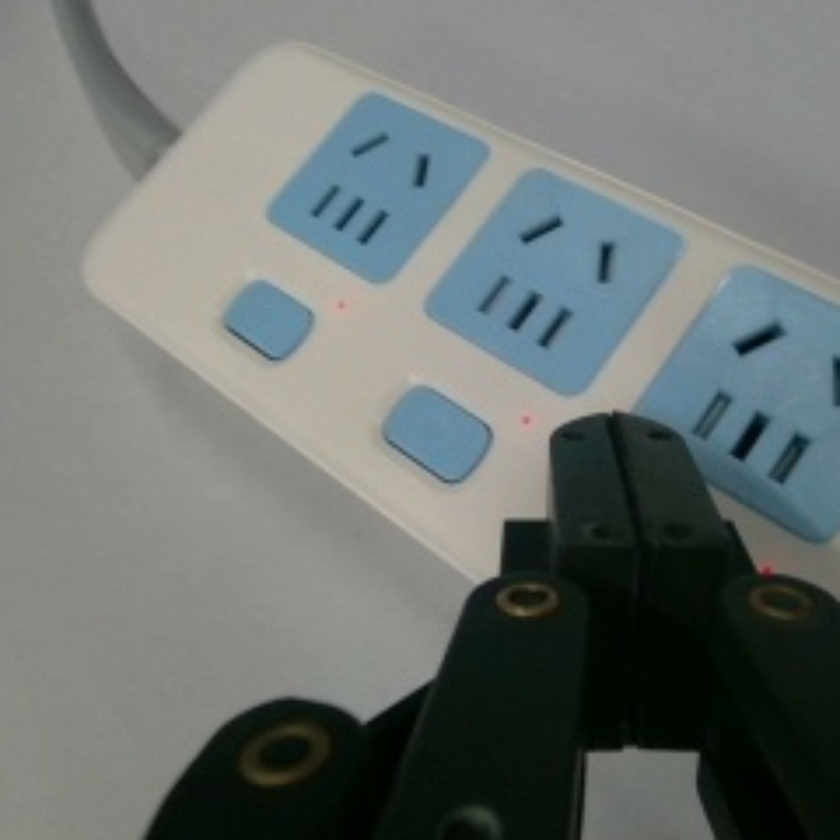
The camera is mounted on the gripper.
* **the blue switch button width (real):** 11mm
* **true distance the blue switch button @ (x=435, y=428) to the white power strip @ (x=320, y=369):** 25mm
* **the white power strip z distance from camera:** 132mm
